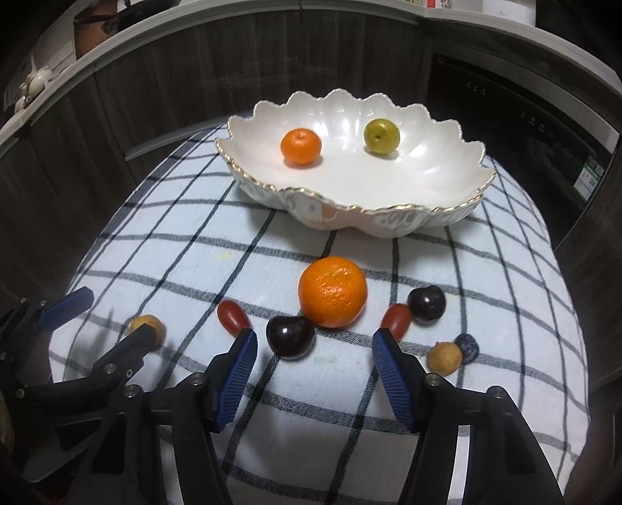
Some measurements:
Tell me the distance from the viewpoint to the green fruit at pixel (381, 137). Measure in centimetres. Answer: roughly 25.2 cm
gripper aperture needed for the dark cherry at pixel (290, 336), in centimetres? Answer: roughly 2.9 cm
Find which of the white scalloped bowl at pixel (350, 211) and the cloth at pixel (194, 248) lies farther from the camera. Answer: the cloth
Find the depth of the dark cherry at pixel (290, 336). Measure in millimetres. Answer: roughly 131 mm
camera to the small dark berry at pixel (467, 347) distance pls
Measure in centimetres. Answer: roughly 12.7 cm
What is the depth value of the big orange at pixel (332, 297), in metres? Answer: roughly 0.135 m
